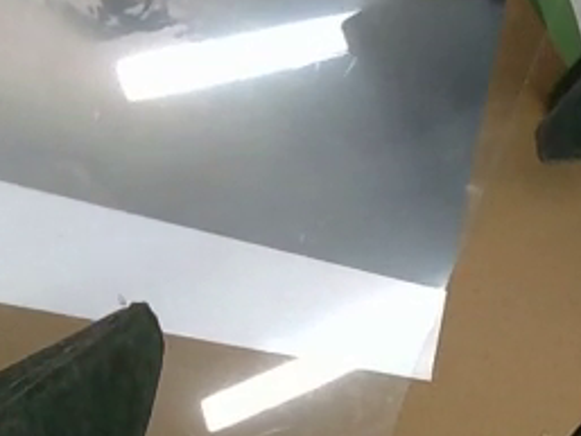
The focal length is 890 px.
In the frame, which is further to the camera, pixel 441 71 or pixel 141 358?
pixel 441 71

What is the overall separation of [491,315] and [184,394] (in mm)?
140

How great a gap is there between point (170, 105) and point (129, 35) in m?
0.027

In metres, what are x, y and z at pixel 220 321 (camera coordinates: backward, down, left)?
(-0.334, 0.038, 0.024)

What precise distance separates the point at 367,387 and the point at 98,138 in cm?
14.1

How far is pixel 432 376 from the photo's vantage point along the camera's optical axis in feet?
1.219

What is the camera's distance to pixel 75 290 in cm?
31.3

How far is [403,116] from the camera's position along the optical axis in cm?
37.2

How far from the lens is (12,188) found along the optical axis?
1.004ft

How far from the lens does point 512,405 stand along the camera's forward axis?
1.253 ft

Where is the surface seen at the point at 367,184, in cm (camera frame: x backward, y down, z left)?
(-36.3, -1.4, -3.2)

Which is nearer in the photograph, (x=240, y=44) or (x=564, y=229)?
(x=240, y=44)

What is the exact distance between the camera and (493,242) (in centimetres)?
38.6

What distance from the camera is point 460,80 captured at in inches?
15.05

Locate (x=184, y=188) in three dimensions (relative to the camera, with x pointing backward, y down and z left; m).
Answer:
(-0.330, -0.011, 0.037)

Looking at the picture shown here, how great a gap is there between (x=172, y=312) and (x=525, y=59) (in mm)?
192

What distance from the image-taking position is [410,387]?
1.202 feet

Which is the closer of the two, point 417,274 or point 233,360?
point 233,360

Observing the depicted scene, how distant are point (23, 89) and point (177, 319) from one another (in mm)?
93

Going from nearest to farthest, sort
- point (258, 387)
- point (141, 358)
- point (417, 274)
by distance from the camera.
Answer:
point (141, 358), point (258, 387), point (417, 274)

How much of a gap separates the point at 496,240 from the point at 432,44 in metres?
0.091

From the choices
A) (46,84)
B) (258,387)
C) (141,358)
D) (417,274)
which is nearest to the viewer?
(141,358)

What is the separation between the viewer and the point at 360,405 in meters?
0.356
